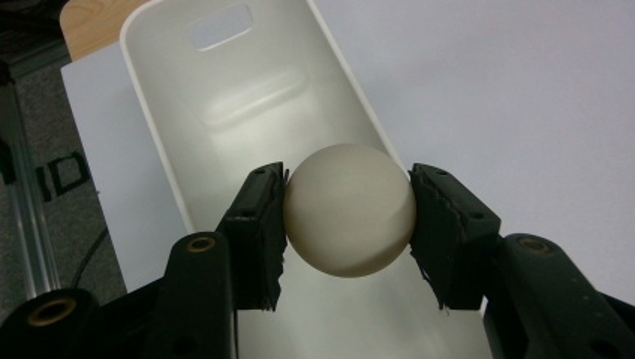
Since the white bin at (225,105) won't move, the white ball must go to the left in the image to meet it.
the depth move for the white bin at (225,105) to reach the white ball, relative to the camera, is closer
In this shot, the vertical image direction of the white bin at (225,105) with respect to the white ball is up.
